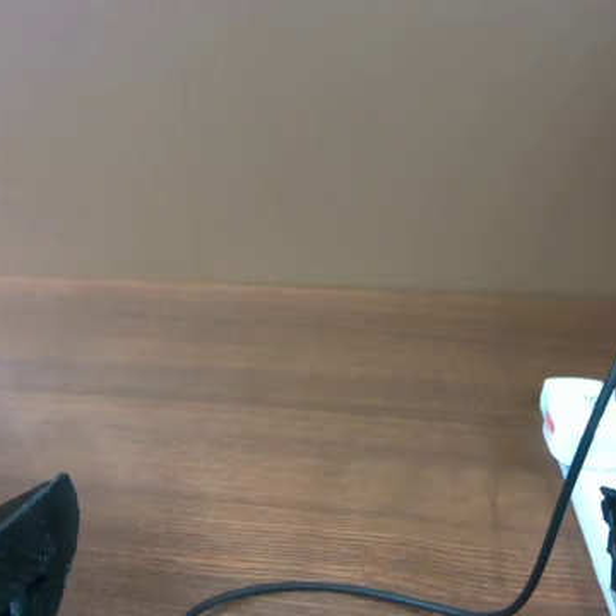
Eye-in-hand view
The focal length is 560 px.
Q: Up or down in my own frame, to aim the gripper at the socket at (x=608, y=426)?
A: Down
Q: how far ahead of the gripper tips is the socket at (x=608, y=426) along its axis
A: Roughly 20.2 centimetres
